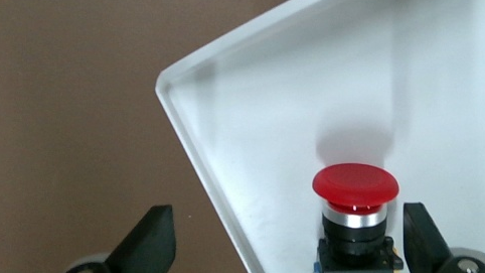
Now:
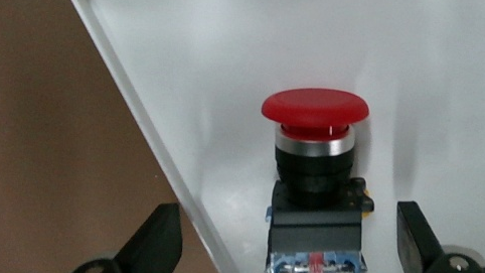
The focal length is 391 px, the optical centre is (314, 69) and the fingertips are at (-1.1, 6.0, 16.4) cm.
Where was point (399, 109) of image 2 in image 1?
[421, 178]
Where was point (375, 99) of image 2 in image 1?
[401, 171]
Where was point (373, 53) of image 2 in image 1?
[398, 134]
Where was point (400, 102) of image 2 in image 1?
[421, 173]
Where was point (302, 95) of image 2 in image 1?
[344, 175]
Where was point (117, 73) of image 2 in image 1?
[190, 148]
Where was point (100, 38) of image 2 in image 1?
[177, 122]
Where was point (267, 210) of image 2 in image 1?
[314, 266]
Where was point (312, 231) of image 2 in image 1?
out of view
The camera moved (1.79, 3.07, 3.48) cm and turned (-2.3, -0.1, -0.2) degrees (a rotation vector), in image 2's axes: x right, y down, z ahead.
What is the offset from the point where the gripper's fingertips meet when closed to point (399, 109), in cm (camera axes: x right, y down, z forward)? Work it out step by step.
Same point in image 1: (421, 178)
Lens distortion: small
Corrected for the turn = (421, 178) rotated by (2.3, 0.1, 0.2) degrees = (420, 162)
Disparity in y = 162 - 109 = 53 px
Pixels from centre = 162 - 69 = 93 px
Depth = (focal length * move down - pixels from centre * move ahead) / disparity = (391 * 3.07 - 93 * 3.48) / 53 = (1200.37 - 323.64) / 53 = 876.73 / 53 = 16.5 cm
Right of the camera = (x - centre x) * depth / focal length = (399 - 314) * 16.5 / 391 = 3.6 cm
Down from the camera = (y - centre y) * depth / focal length = (109 - 69) * 16.5 / 391 = 1.7 cm
Offset = (right, down, depth) - fingertips = (3.6, 1.7, 16.5) - (-1.1, 6.0, 16.4) = (4.7, -4.3, 0.1) cm
Is that point where the fingertips would close? no
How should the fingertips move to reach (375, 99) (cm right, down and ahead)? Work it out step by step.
Same point in image 1: (401, 171)
Lens distortion: small
Corrected for the turn = (401, 171) rotated by (2.3, 0.1, 0.2) degrees = (401, 155)
Disparity in y = 155 - 99 = 56 px
Pixels from centre = 155 - 69 = 86 px
Depth = (focal length * move down - pixels from centre * move ahead) / disparity = (391 * 3.07 - 86 * 3.48) / 56 = (1200.37 - 299.28) / 56 = 901.09 / 56 = 16.1 cm
Right of the camera = (x - centre x) * depth / focal length = (375 - 314) * 16.1 / 391 = 2.5 cm
Down from the camera = (y - centre y) * depth / focal length = (99 - 69) * 16.1 / 391 = 1.2 cm
Offset = (right, down, depth) - fingertips = (2.5, 1.2, 16.1) - (-1.1, 6.0, 16.4) = (3.6, -4.8, -0.3) cm
Is that point where the fingertips would close? no
